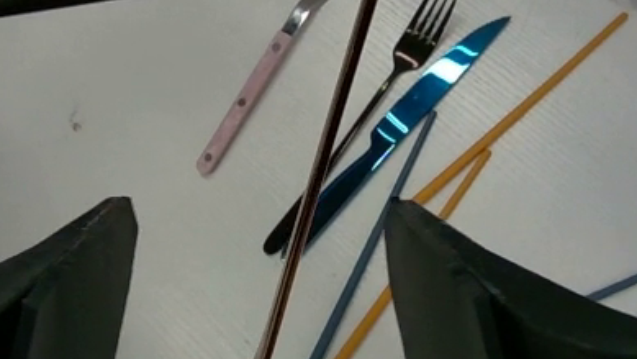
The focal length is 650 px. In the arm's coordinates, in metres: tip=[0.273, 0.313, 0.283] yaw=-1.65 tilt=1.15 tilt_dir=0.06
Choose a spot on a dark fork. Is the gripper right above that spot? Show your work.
Dark fork: pixel (402, 71)
Going straight down, the gripper lands at: (402, 270)
Gap right in the image ≈ 0.008 m
Gap up in the image ≈ 0.129 m
Image right, in the arm's axes = (cos(yaw), sin(yaw)) = (cos(-1.65), sin(-1.65)) = (-0.079, -0.997)
Image up, in the arm's axes = (-sin(yaw), cos(yaw)) = (0.997, -0.079)
Move = gap right * image right + gap up * image up = 0.008 * (-0.079, -0.997) + 0.129 * (0.997, -0.079) = (0.128, -0.018) m
Goal = tip + move = (0.273, 0.313) + (0.128, -0.018) = (0.401, 0.295) m
Length of the move = sqrt(0.128^2 + (-0.018)^2) = 0.129 m
Lined up (within 0.02 m)? 0.129 >= 0.02, so no
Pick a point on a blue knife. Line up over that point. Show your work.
Blue knife: pixel (418, 117)
Going straight down, the gripper lands at: (402, 270)
Gap right in the image ≈ 0.016 m
Gap up in the image ≈ 0.097 m
Image right, in the arm's axes = (cos(yaw), sin(yaw)) = (cos(-1.65), sin(-1.65)) = (-0.079, -0.997)
Image up, in the arm's axes = (-sin(yaw), cos(yaw)) = (0.997, -0.079)
Move = gap right * image right + gap up * image up = 0.016 * (-0.079, -0.997) + 0.097 * (0.997, -0.079) = (0.095, -0.024) m
Goal = tip + move = (0.273, 0.313) + (0.095, -0.024) = (0.368, 0.289) m
Length of the move = sqrt(0.095^2 + (-0.024)^2) = 0.098 m
Already lined up (within 0.02 m)? 0.098 >= 0.02, so no
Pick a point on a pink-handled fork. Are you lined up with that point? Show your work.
Pink-handled fork: pixel (266, 79)
Going straight down, the gripper lands at: (402, 270)
Gap right in the image ≈ -0.086 m
Gap up in the image ≈ 0.133 m
Image right, in the arm's axes = (cos(yaw), sin(yaw)) = (cos(-1.65), sin(-1.65)) = (-0.079, -0.997)
Image up, in the arm's axes = (-sin(yaw), cos(yaw)) = (0.997, -0.079)
Move = gap right * image right + gap up * image up = -0.086 * (-0.079, -0.997) + 0.133 * (0.997, -0.079) = (0.139, 0.075) m
Goal = tip + move = (0.273, 0.313) + (0.139, 0.075) = (0.412, 0.388) m
Length of the move = sqrt(0.139^2 + 0.075^2) = 0.158 m
Lined up (within 0.02 m)? 0.158 >= 0.02, so no
